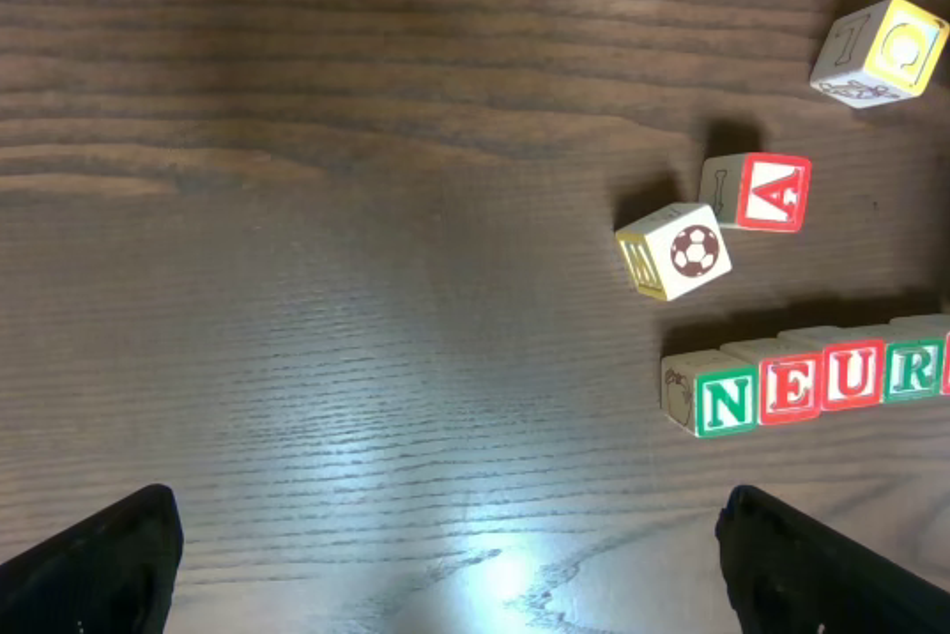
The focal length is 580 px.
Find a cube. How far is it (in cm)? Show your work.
Pixel: (883, 48)
Endpoints: (830, 31), (930, 77)
Span in pixels = √((930 − 830)² + (77 − 31)²) = 110 px
Physical span ≈ 4.3 cm
Distance = focal length × physical span / span in pixels = 580 × 4.3 / 110 = 22.7 cm
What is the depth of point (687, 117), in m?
0.253
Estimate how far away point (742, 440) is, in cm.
28.4
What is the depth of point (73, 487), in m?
0.248
